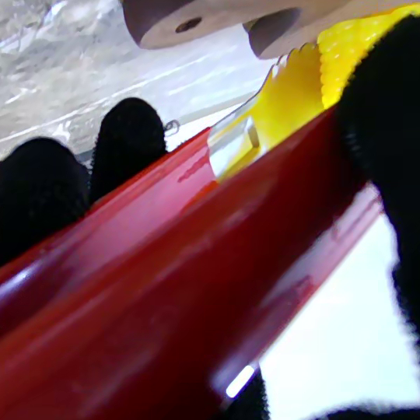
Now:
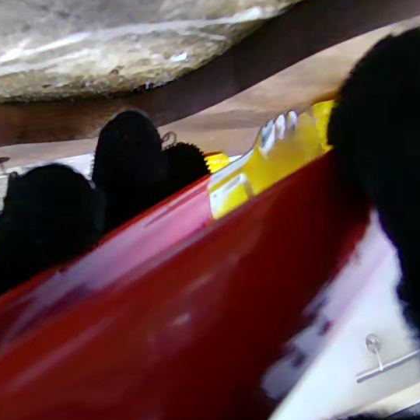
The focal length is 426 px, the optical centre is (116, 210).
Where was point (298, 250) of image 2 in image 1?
moved
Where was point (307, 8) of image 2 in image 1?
out of view
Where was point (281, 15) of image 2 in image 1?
out of view
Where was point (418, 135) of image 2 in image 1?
on the gripper
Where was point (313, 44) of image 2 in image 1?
out of view
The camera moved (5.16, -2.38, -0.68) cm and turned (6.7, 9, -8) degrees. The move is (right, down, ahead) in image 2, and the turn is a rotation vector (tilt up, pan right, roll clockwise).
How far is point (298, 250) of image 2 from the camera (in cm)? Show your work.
Same point in image 1: it moved, so can't triangulate
Estimated depth: about 7.7 cm
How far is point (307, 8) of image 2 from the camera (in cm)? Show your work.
Same point in image 1: out of view, so can't triangulate
Estimated depth: about 11.6 cm
